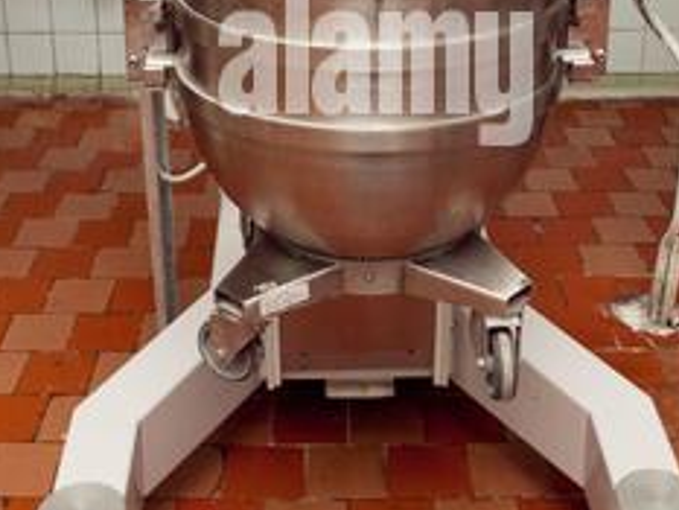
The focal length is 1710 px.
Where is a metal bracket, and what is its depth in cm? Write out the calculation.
Position in the image: (356, 278)
Endpoints: (214, 304), (523, 275)
Size in the image = √((523 - 214)² + (304 - 275)²) = 310 px
Actual size ≈ 46.3 cm
Depth = focal length × actual size / size in the image = 1710 × 46.3 / 310 = 255.4 cm
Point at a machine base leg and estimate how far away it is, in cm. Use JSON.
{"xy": [118, 491], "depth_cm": 258.4}
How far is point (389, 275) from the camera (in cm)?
257.9
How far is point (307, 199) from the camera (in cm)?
245.0
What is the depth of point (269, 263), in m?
2.606
